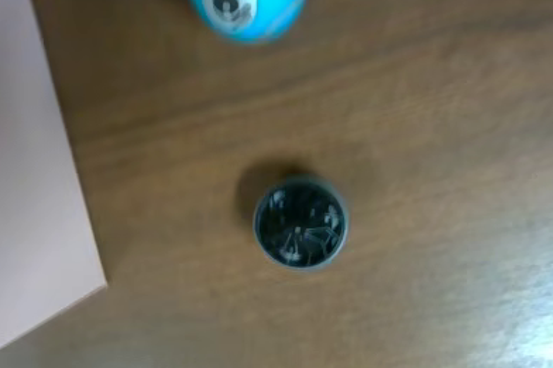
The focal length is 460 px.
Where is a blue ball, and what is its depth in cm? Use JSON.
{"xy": [250, 16], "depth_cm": 20.9}
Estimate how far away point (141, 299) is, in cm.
30.1
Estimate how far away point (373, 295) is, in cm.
28.2
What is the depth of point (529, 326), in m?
0.28
